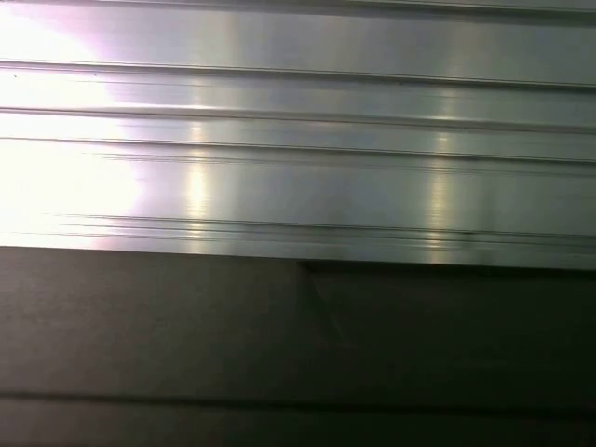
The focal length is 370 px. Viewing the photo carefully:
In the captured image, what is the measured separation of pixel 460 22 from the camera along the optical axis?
195 millimetres

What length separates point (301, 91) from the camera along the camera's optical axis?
0.676 feet

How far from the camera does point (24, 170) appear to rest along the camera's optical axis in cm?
22.8

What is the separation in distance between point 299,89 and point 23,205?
189 mm

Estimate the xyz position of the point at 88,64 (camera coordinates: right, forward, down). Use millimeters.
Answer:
(-115, 203, -91)

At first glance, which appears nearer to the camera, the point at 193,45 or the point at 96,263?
the point at 193,45

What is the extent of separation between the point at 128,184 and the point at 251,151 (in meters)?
0.080

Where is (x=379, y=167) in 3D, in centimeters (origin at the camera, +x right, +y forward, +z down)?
(5.0, 22.4, -3.8)

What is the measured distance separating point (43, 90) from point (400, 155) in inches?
8.31

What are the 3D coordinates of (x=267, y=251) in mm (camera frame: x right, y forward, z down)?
(-19, 239, 15)

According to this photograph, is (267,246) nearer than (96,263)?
Yes

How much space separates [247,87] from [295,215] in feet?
0.264

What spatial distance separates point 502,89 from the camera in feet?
0.668

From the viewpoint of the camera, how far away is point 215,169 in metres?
0.223

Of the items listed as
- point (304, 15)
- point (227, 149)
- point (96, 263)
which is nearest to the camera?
point (304, 15)

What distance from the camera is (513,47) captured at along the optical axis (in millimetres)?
196

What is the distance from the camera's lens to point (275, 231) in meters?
0.236

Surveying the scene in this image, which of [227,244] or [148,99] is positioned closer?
[148,99]

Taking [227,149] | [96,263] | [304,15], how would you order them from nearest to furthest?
1. [304,15]
2. [227,149]
3. [96,263]

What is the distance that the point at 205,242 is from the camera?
0.777ft

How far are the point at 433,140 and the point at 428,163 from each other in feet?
0.061

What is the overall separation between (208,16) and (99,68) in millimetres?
67

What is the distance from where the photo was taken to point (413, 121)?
0.212 meters
